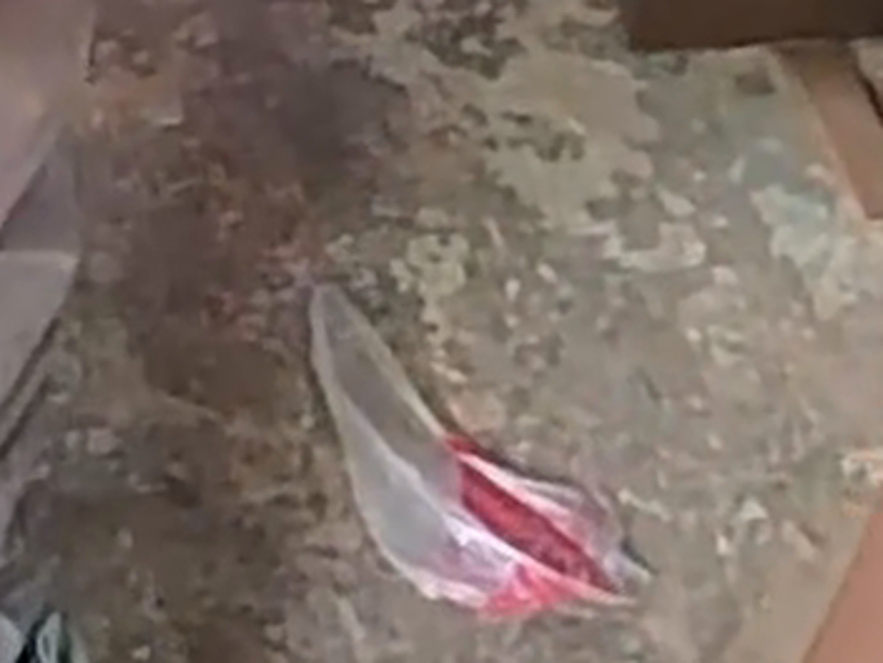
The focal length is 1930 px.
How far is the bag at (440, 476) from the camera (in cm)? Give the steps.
Endpoints: (307, 317), (639, 589)
Physical span: about 23.5 cm
Span in pixels = sqrt((639 - 307)^2 + (589 - 317)^2) = 429 px
Depth = focal length * physical span / span in pixels = 1930 * 23.5 / 429 = 105.7 cm
